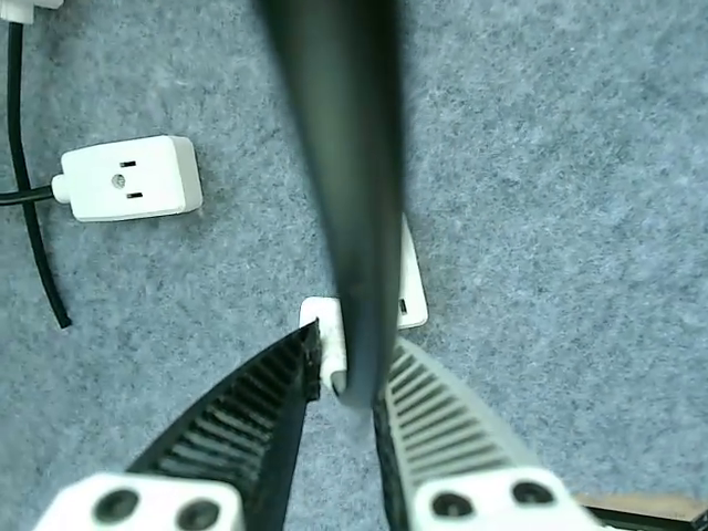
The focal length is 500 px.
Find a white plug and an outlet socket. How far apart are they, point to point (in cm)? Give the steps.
White plug: at (412, 292), depth ≈ 20.1 cm
Outlet socket: at (127, 180), depth ≈ 18.8 cm
Difference across the image ≈ 11.6 cm
Depth difference = 20.1 - 18.8 = 1.3 cm
Distance = √(difference across the image² + depth difference²) = √(11.6² + 1.3²) = 11.7 cm
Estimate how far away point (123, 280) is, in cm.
22.7
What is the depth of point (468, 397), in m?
0.10
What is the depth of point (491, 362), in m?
0.22
